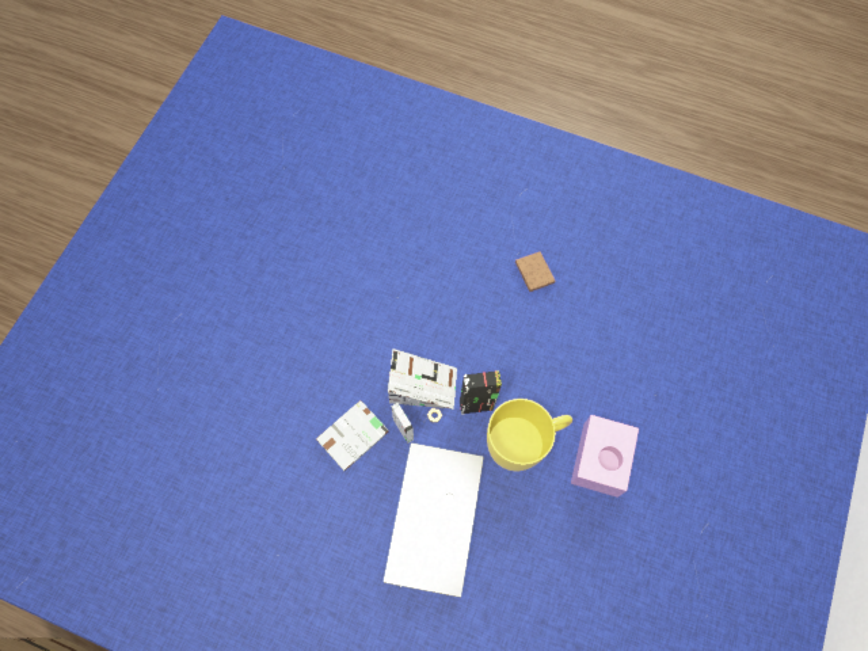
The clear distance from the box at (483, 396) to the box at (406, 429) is 7 cm.
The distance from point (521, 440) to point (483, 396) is 10 cm.
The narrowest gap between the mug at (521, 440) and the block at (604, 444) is 2 cm.
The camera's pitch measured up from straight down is 22°.
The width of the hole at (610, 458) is 3 cm.
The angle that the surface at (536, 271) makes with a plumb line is 90°.
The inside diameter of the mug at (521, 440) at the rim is 8 cm.
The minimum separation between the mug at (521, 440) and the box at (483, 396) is 1 cm.
